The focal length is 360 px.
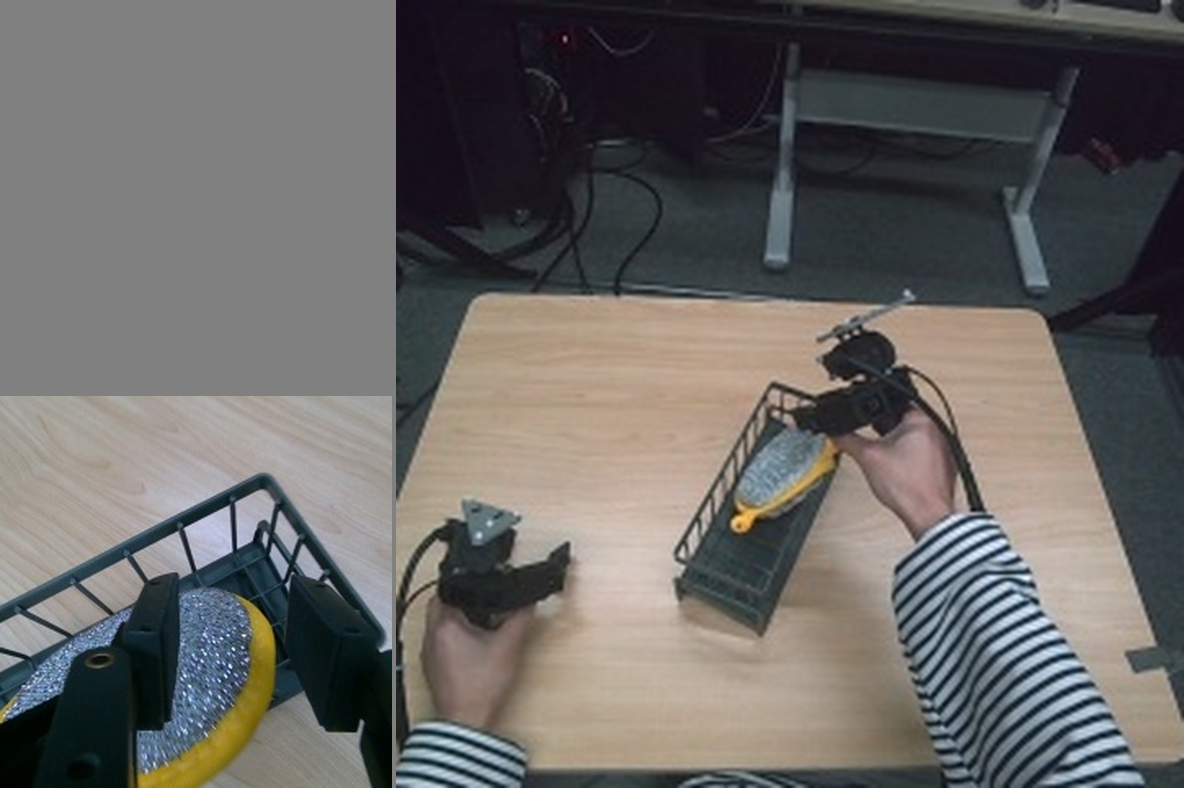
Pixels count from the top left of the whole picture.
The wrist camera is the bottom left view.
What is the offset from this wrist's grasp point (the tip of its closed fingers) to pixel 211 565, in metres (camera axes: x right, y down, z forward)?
(-0.002, -0.023, 0.112)

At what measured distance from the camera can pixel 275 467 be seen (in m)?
0.284

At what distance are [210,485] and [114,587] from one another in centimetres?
11.1

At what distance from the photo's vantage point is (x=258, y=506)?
10.80 inches

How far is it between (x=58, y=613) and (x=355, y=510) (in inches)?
9.23

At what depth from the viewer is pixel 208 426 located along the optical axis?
30.5 cm

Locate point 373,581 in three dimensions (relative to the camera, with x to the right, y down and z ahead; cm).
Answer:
(12.4, -0.7, 24.4)

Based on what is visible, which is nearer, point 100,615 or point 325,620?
point 325,620

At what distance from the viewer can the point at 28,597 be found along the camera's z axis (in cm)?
15.7

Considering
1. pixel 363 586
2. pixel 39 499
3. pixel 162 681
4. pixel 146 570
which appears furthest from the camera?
pixel 39 499

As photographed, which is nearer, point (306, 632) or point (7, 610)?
point (306, 632)

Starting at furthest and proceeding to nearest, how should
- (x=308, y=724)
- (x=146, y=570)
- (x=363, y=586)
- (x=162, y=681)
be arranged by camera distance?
1. (x=146, y=570)
2. (x=363, y=586)
3. (x=308, y=724)
4. (x=162, y=681)

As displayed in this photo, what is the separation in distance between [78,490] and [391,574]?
0.251 metres

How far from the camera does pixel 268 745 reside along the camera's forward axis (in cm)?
21.7

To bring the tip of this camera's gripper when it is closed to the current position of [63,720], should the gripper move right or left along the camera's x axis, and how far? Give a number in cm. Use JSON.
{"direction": "left", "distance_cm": 3.3}

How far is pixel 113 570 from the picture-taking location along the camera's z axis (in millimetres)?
271

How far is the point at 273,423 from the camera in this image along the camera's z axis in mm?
298

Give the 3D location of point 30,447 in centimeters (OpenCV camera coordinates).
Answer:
(-14.8, -13.0, 32.0)

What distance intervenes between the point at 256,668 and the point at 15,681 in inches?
6.47

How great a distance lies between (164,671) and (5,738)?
3.1cm

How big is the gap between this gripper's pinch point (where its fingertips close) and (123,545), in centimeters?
6.9

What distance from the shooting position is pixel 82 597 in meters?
0.267

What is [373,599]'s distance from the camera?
0.240 metres

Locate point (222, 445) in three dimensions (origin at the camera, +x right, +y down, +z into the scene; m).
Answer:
(0.023, -0.123, 0.297)

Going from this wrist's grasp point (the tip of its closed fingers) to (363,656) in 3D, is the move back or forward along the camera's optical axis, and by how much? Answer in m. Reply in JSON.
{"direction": "back", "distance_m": 0.039}
